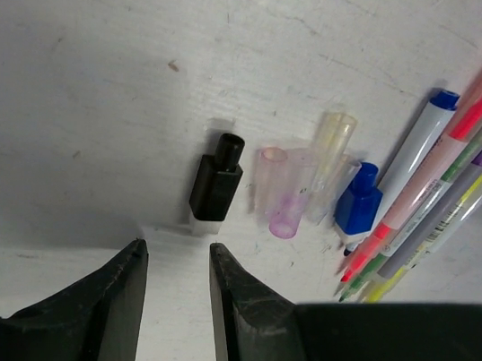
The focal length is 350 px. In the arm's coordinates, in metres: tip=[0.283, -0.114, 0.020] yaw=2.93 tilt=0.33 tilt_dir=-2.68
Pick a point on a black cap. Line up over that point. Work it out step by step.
Black cap: pixel (231, 144)
Where the gripper would land: (173, 238)
Error right in the picture: about 0.019 m
Error up in the picture: about 0.050 m
Picture right, in the arm's axes = (cos(yaw), sin(yaw)) = (cos(2.93), sin(2.93)) = (-0.978, 0.210)
Picture up, in the arm's axes = (-sin(yaw), cos(yaw)) = (-0.210, -0.978)
Move = error right * picture right + error up * picture up = 0.019 * (-0.978, 0.210) + 0.050 * (-0.210, -0.978) = (-0.029, -0.045) m
New position = tip + move = (0.283, -0.114) + (-0.029, -0.045) = (0.254, -0.159) m
Distance to move = sqrt((-0.029)^2 + (-0.045)^2) = 0.054 m
Lined up before moving (within 0.02 m)? 0.054 >= 0.02, so no
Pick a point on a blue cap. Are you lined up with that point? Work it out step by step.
Blue cap: pixel (444, 99)
Where the gripper would land: (173, 238)
Error right in the picture: about 0.103 m
Error up in the picture: about 0.057 m
Picture right, in the arm's axes = (cos(yaw), sin(yaw)) = (cos(2.93), sin(2.93)) = (-0.978, 0.210)
Picture up, in the arm's axes = (-sin(yaw), cos(yaw)) = (-0.210, -0.978)
Move = error right * picture right + error up * picture up = 0.103 * (-0.978, 0.210) + 0.057 * (-0.210, -0.978) = (-0.113, -0.034) m
New position = tip + move = (0.283, -0.114) + (-0.113, -0.034) = (0.170, -0.148) m
Distance to move = sqrt((-0.113)^2 + (-0.034)^2) = 0.118 m
Lined up (within 0.02 m)? 0.118 >= 0.02, so no
